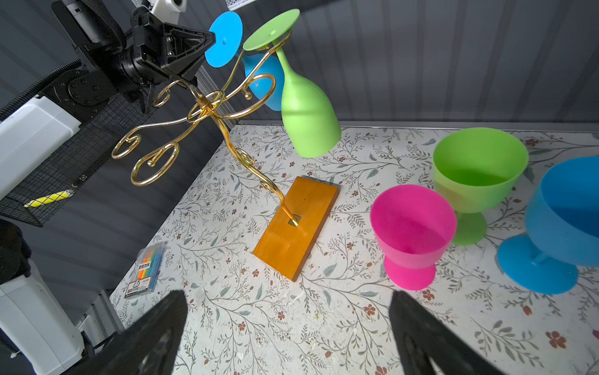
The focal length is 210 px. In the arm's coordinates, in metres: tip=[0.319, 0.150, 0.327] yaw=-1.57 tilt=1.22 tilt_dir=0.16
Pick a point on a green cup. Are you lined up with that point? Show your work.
Green cup: pixel (479, 158)
Where the gripper would land if it went straight down: (371, 354)
Gap right in the image ≈ 0.202 m
Gap up in the image ≈ 0.180 m
Image right, in the arm's axes = (cos(yaw), sin(yaw)) = (cos(-1.57), sin(-1.57)) = (0.001, -1.000)
Image up, in the arm's axes = (-sin(yaw), cos(yaw)) = (1.000, 0.001)
Move = gap right × image right + gap up × image up = 0.202 × (0.001, -1.000) + 0.180 × (1.000, 0.001) = (0.180, -0.202) m
Goal = tip + move = (0.319, 0.150) + (0.180, -0.202) = (0.499, -0.052) m
Distance to move = √(0.180² + (-0.202)²) = 0.271 m
Lined up (within 0.02 m)? 0.271 ≥ 0.02, so no
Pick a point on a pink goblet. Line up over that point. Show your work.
Pink goblet: pixel (412, 215)
Where the gripper would land if it went straight down: (371, 354)
Gap right in the image ≈ 0.102 m
Gap up in the image ≈ 0.130 m
Image right, in the arm's axes = (cos(yaw), sin(yaw)) = (cos(-1.57), sin(-1.57)) = (0.001, -1.000)
Image up, in the arm's axes = (-sin(yaw), cos(yaw)) = (1.000, 0.001)
Move = gap right × image right + gap up × image up = 0.102 × (0.001, -1.000) + 0.130 × (1.000, 0.001) = (0.130, -0.102) m
Goal = tip + move = (0.319, 0.150) + (0.130, -0.102) = (0.449, 0.048) m
Distance to move = √(0.130² + (-0.102)²) = 0.165 m
Lined up before moving (within 0.02 m)? 0.165 ≥ 0.02, so no
